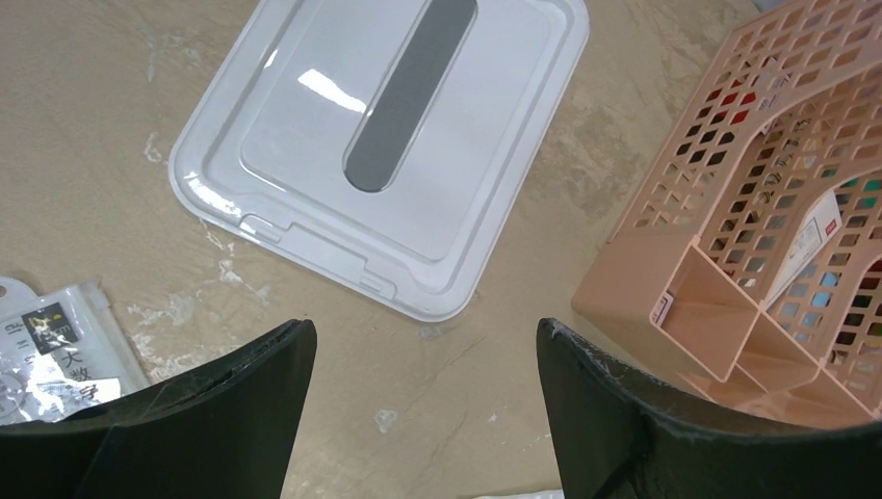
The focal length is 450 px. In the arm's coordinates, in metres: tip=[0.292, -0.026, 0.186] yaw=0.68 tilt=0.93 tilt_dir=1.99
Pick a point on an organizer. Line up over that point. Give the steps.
Organizer: at (749, 239)
Spot straight below the gripper: (352, 301)
Offset right in the image ≈ 0.326 m
Offset up in the image ≈ 0.052 m
Image right, in the arm's axes = (cos(yaw), sin(yaw)) = (cos(0.68), sin(0.68)) = (0.778, 0.629)
Image up, in the arm's axes = (-sin(yaw), cos(yaw)) = (-0.629, 0.778)
Move = offset right × image right + offset up × image up = 0.326 × (0.778, 0.629) + 0.052 × (-0.629, 0.778) = (0.221, 0.246) m
New position = tip + move = (0.292, -0.026) + (0.221, 0.246) = (0.513, 0.220) m
Length of the move = √(0.221² + 0.246²) = 0.331 m
Lined up before moving (within 0.02 m)? 0.331 ≥ 0.02, so no
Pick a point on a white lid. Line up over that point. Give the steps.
White lid: at (395, 146)
Spot straight below the gripper: (352, 301)
Offset right in the image ≈ 0.024 m
Offset up in the image ≈ 0.106 m
Image right, in the arm's axes = (cos(yaw), sin(yaw)) = (cos(0.68), sin(0.68)) = (0.778, 0.629)
Image up, in the arm's axes = (-sin(yaw), cos(yaw)) = (-0.629, 0.778)
Move = offset right × image right + offset up × image up = 0.024 × (0.778, 0.629) + 0.106 × (-0.629, 0.778) = (-0.048, 0.098) m
New position = tip + move = (0.292, -0.026) + (-0.048, 0.098) = (0.244, 0.072) m
Length of the move = √((-0.048)² + 0.098²) = 0.109 m
Lined up before moving (within 0.02 m)? 0.109 ≥ 0.02, so no
